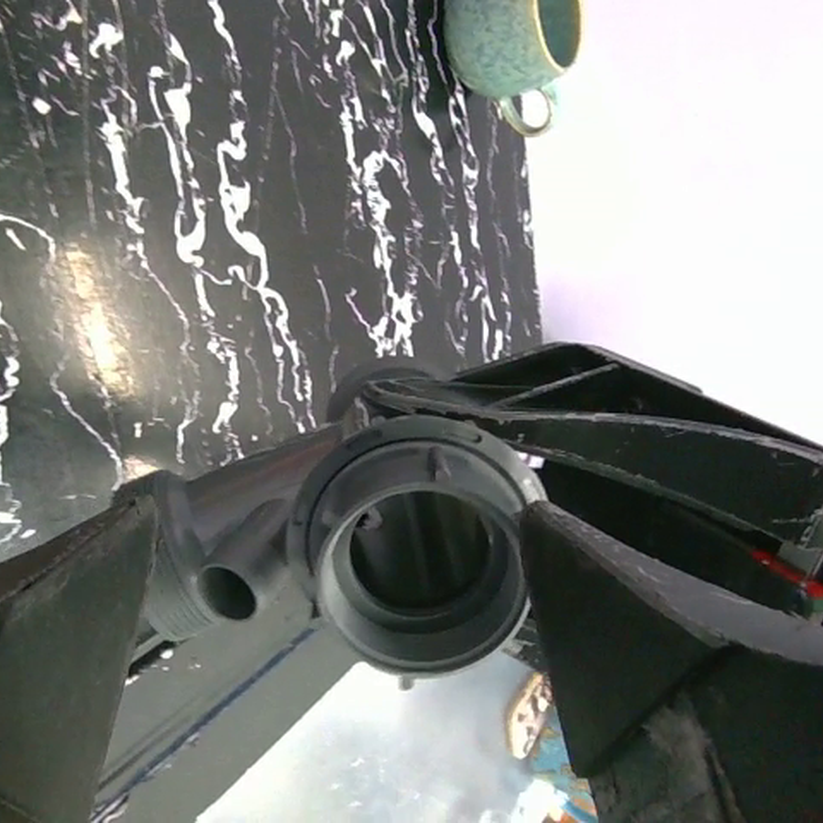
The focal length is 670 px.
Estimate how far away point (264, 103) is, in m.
0.414
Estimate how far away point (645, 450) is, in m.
0.171
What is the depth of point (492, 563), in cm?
16.8
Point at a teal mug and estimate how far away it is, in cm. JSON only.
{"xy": [510, 47], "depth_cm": 51.4}
